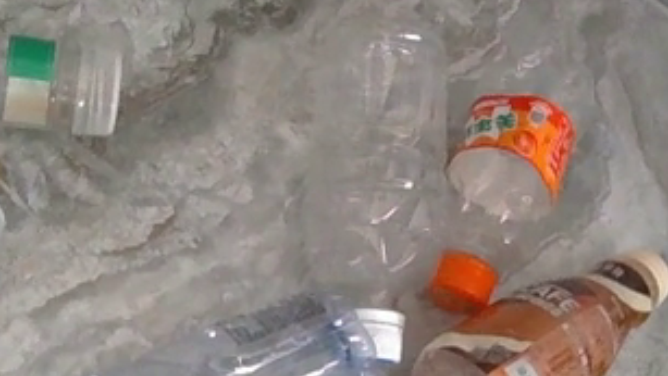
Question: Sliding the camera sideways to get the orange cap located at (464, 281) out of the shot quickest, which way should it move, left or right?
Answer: left

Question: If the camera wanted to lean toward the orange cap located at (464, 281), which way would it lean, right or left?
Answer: right

